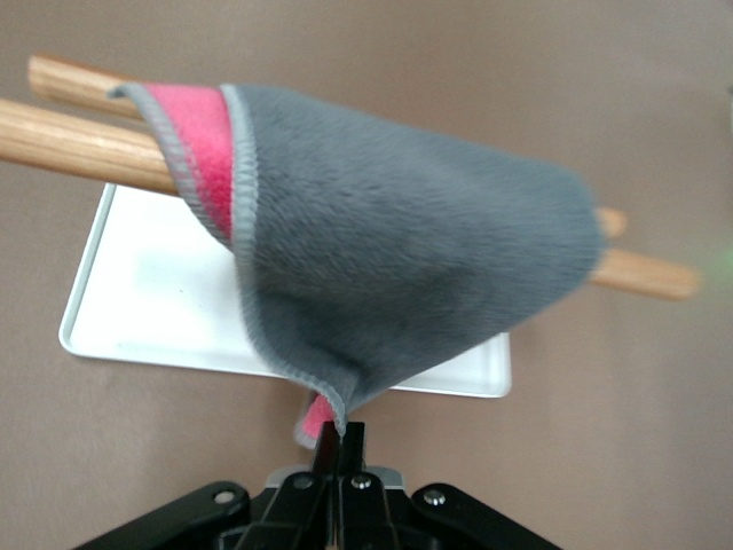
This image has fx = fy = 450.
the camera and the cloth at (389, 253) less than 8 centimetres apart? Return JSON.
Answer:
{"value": false}
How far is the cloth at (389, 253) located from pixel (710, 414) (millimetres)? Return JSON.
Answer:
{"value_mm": 328}
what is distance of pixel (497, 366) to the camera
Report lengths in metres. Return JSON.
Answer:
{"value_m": 0.273}
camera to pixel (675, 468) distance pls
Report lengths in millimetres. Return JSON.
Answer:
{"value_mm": 293}
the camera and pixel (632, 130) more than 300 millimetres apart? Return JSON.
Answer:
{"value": true}
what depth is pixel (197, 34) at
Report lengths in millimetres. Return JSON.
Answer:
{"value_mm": 289}
